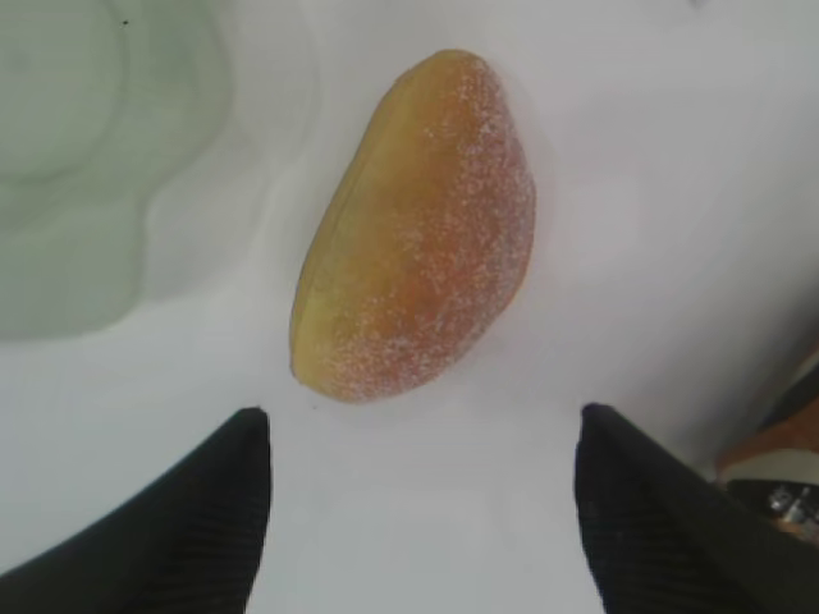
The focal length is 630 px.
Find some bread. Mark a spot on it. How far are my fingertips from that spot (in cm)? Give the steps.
Where the fingertips would meet: at (422, 451), depth ≈ 12.0 cm
Bread: at (422, 230), depth ≈ 17.4 cm
Forward = object depth − fingertip depth = 17.4 − 12.0 = 5.4 cm
Right of the fingertips ≈ 0.1 cm
Down from the fingertips ≈ -4.7 cm
Total distance = √(forward² + right² + down²) = √(5.4² + 0.1² + (-4.7)²) = 7.2 cm
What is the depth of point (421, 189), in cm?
17.5
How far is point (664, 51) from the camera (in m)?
0.215
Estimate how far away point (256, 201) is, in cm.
24.3
